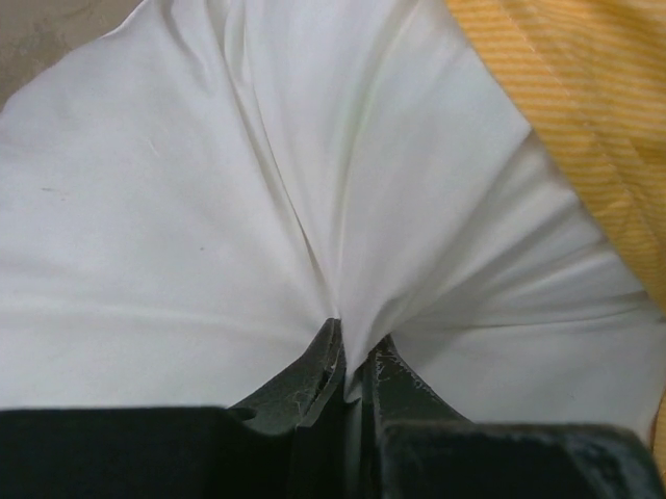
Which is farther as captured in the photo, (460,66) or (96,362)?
(96,362)

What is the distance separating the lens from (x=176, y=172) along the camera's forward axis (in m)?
0.174

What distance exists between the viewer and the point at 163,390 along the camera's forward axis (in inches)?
6.57

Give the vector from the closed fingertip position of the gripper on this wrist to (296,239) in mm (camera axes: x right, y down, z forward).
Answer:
(-21, -30, 4)

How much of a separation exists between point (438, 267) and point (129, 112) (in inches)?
5.37

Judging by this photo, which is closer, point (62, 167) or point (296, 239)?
point (296, 239)

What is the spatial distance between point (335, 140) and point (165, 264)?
82 mm

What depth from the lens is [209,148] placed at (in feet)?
0.550

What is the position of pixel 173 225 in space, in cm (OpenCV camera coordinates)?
(-5.9, -0.9, 17.4)

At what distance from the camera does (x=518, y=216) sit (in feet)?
0.414

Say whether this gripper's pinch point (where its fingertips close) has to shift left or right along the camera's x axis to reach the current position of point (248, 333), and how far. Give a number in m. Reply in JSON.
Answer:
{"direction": "left", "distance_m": 0.038}

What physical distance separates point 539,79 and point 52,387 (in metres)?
0.201

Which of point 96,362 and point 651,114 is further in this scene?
point 96,362

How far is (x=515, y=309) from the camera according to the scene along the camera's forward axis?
13.9 centimetres

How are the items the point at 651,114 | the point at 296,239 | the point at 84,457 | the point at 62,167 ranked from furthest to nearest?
the point at 62,167
the point at 296,239
the point at 651,114
the point at 84,457

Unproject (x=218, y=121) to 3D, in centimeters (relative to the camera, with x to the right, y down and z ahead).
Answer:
(-4.1, -4.6, 16.6)

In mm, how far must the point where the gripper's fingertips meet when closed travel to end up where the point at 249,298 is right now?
41

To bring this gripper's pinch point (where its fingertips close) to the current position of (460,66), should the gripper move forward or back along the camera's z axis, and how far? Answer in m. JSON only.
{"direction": "back", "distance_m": 0.028}

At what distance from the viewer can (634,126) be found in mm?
116

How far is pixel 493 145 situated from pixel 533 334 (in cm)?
6.6

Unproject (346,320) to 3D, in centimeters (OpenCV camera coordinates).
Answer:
(0.4, 2.1, 13.2)

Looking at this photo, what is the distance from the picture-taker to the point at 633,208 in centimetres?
12.2

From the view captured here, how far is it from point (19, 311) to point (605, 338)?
0.222 metres

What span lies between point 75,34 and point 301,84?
32.0 centimetres

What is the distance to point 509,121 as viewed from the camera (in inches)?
4.66

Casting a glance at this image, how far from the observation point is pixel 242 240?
16.1 cm

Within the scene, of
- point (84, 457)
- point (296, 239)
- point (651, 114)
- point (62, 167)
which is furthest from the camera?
point (62, 167)
